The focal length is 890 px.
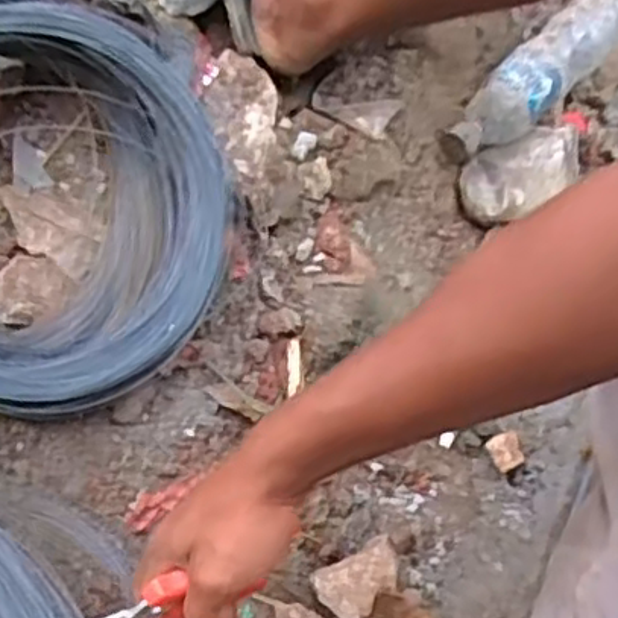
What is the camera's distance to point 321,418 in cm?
45.3

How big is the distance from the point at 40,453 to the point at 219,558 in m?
0.278

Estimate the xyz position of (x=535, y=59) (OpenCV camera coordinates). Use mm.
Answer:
(198, -219, 887)

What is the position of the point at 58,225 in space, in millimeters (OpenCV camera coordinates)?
(-208, -69, 736)

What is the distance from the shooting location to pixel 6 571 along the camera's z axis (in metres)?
0.504

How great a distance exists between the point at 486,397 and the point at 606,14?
58.4 cm

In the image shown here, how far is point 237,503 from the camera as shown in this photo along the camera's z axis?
47.9 centimetres

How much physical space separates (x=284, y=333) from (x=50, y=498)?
0.795 feet

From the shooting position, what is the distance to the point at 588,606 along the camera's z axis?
1.507ft

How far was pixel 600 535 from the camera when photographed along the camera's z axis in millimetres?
488

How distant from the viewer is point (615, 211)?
39.1 cm

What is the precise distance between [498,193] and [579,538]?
18.08 inches

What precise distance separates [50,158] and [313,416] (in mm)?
414

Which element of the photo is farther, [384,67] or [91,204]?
[384,67]

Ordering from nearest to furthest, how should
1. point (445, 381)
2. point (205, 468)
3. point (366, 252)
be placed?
point (445, 381) → point (205, 468) → point (366, 252)

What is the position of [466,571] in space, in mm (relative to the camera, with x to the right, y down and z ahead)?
(138, 233, 795)

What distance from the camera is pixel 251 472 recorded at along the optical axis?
0.476 metres

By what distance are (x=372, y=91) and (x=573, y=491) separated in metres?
0.410

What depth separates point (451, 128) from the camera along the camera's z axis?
91.1 centimetres

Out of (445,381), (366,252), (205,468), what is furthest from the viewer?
(366,252)

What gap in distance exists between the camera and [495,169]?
0.901m

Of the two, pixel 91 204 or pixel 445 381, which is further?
pixel 91 204
